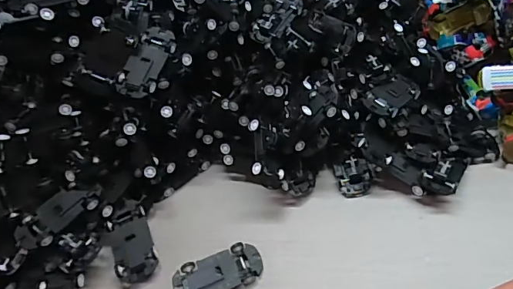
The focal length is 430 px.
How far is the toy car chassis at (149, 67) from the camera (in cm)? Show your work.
Edge pixels: (163, 29), (129, 96)
Physical size: about 6.2 cm
Apparent size = sqrt((163 - 129)^2 + (96 - 29)^2) = 75 px
Distance from the camera = focal length * physical size / apparent size = 430 * 6.2 / 75 = 35.5 cm
